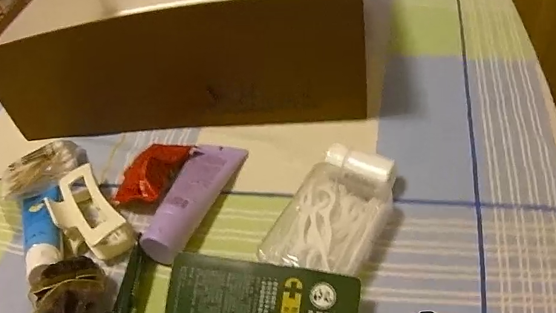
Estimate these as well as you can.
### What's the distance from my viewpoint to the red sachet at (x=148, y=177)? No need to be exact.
Around 13in.

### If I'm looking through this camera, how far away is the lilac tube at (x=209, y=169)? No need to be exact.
Around 13in.

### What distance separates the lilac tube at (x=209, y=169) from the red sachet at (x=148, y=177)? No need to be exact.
Around 2in.

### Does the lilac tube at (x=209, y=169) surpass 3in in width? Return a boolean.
False

